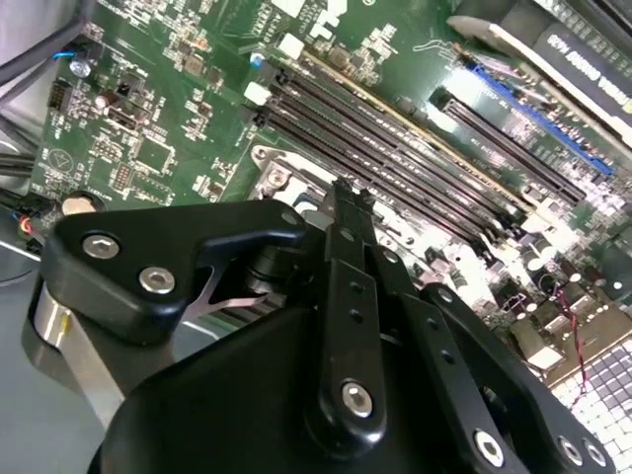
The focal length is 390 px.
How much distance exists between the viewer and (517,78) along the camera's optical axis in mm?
122

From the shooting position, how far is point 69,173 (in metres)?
0.20

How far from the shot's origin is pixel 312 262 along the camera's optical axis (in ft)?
0.36

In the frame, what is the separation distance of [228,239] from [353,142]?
4.30 inches

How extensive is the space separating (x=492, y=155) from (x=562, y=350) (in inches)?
5.05

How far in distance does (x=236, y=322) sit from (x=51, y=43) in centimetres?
17.2

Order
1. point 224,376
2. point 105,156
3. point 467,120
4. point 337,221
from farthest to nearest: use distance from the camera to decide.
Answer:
point 105,156, point 467,120, point 337,221, point 224,376

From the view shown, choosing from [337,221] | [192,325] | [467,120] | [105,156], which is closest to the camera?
[337,221]

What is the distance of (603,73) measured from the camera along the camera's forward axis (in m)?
0.11

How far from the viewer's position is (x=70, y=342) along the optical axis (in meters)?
0.07

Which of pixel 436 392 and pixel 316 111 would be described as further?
pixel 316 111

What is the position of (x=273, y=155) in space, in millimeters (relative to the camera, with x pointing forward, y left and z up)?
(192, 20, 39)

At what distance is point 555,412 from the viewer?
8.6cm

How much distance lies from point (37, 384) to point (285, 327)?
0.30 metres

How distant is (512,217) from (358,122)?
9.5 cm

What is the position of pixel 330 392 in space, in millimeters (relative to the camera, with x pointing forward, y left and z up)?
(61, -3, -25)

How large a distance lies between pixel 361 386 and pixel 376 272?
5.1 centimetres

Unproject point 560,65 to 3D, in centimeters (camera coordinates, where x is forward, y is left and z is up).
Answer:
(10.5, -6.7, 4.6)

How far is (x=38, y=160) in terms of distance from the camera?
198 mm

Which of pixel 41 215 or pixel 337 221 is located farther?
pixel 41 215

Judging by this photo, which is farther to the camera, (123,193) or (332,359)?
(123,193)

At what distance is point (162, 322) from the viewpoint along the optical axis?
70mm

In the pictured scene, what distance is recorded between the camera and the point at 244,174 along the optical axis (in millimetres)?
200
